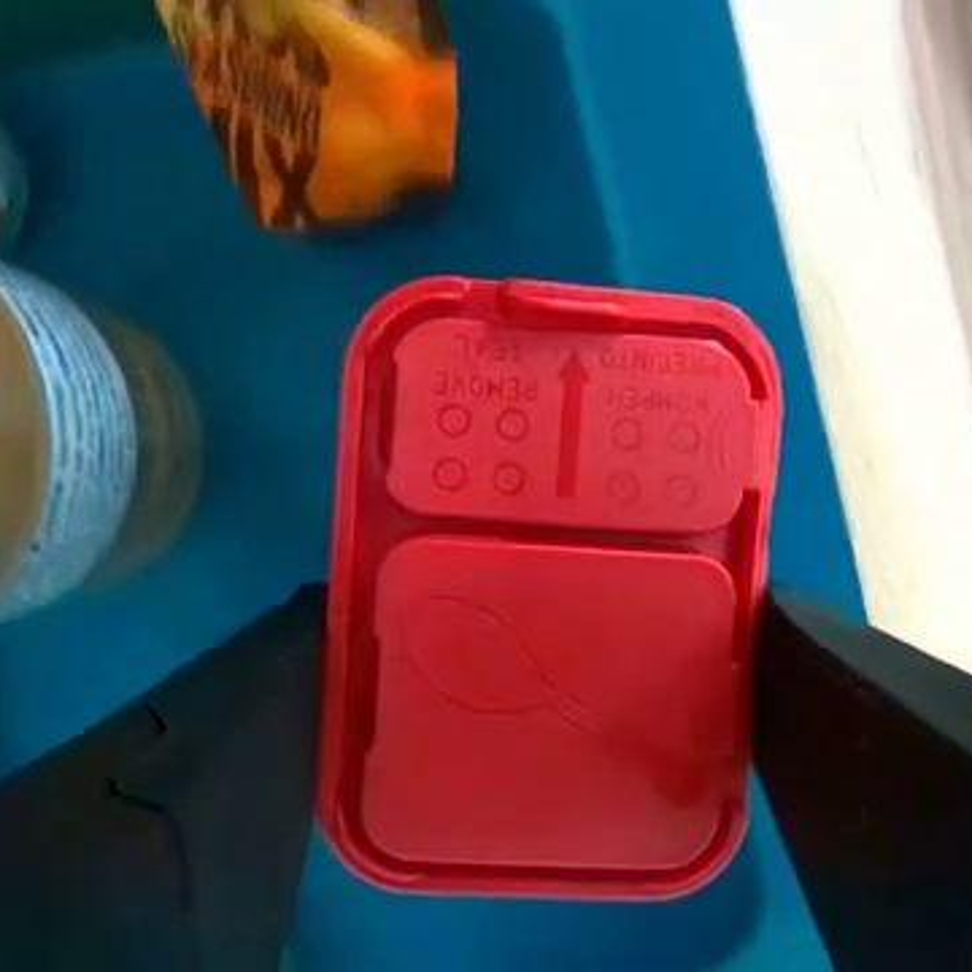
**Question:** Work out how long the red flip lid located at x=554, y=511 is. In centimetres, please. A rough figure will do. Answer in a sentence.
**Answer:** The length of the red flip lid located at x=554, y=511 is about 7 centimetres.

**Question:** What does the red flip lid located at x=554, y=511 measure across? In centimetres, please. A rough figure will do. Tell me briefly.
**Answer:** The red flip lid located at x=554, y=511 measures 5 centimetres across.

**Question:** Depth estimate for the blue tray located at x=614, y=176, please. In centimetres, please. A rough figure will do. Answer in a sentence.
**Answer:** The distance from the camera to the blue tray located at x=614, y=176 is 20 centimetres.

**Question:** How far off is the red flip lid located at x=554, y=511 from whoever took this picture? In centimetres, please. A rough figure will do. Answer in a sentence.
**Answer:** The camera is separated from the red flip lid located at x=554, y=511 by 9 centimetres.

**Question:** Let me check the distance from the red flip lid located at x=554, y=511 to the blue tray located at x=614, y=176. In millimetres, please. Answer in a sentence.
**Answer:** In the real scene, the red flip lid located at x=554, y=511 and the blue tray located at x=614, y=176 are separated by 134 millimetres, point to point.

